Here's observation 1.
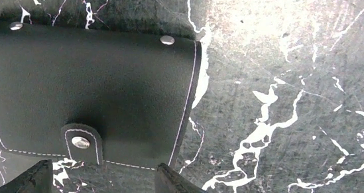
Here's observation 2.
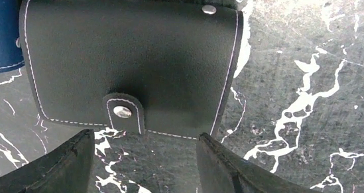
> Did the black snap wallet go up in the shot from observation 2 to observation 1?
no
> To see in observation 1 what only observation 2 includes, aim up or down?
down
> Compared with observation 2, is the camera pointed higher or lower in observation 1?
higher
